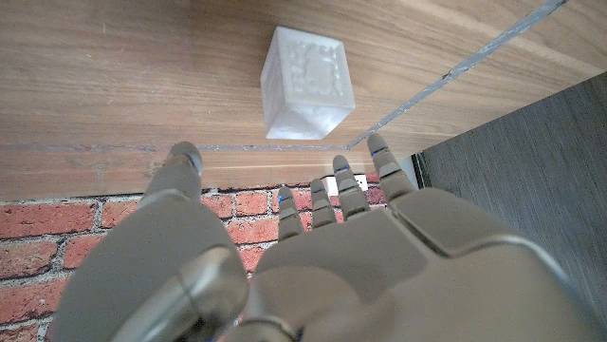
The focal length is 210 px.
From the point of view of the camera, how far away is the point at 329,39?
5.98 inches

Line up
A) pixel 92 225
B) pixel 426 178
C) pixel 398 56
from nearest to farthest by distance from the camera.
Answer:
pixel 398 56, pixel 92 225, pixel 426 178

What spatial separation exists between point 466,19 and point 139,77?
0.26 m

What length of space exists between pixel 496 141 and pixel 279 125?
1655 mm

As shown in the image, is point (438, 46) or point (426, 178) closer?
point (438, 46)

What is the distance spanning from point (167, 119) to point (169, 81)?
0.06 meters

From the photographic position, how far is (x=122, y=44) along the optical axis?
0.14m

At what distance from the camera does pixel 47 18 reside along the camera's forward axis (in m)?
0.12

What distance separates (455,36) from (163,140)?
1.051 feet

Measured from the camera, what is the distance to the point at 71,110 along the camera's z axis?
0.628ft

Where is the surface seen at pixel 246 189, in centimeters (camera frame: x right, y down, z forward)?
(-14.6, 3.3, 58.2)

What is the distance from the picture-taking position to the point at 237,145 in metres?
0.32

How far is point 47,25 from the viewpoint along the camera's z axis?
0.12 metres

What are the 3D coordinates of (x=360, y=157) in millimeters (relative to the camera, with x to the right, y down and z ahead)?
(138, -40, 469)

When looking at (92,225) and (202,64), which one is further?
(92,225)

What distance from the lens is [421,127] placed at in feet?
1.16

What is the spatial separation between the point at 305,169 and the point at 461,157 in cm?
145.5

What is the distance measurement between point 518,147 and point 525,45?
142.6 cm

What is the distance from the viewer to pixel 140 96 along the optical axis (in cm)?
18.8

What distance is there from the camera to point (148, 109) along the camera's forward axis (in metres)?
0.21

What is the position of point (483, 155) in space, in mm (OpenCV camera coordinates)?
(1164, -123, 1332)

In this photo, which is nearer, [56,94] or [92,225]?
[56,94]

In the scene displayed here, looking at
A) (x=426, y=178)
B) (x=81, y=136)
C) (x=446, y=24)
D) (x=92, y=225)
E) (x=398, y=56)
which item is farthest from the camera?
(x=426, y=178)
